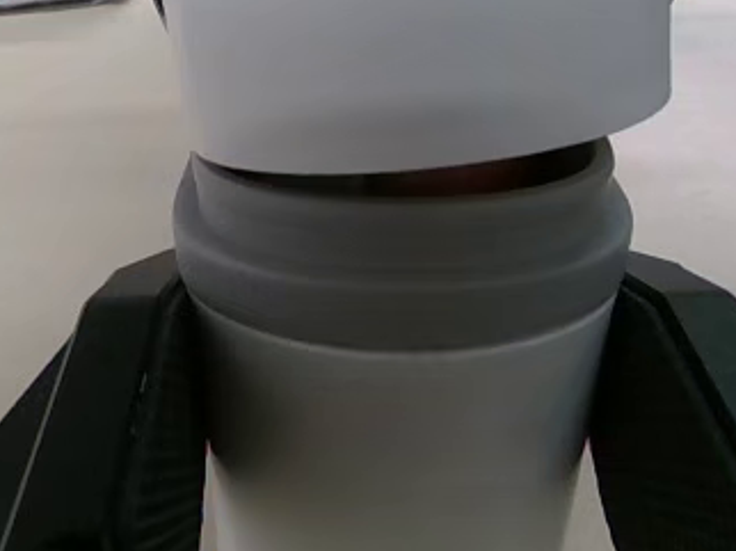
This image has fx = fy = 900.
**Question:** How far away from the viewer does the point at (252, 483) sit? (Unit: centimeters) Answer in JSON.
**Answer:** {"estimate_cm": 8.6}

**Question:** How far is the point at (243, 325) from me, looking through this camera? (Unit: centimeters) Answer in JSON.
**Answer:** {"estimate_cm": 7.6}

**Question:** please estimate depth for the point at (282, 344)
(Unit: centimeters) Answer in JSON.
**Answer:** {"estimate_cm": 7.4}

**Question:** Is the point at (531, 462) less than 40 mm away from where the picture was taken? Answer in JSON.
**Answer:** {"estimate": false}

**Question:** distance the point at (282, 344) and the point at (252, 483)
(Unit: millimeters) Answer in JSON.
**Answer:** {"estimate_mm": 19}

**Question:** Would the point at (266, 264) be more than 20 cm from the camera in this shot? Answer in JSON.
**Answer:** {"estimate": false}

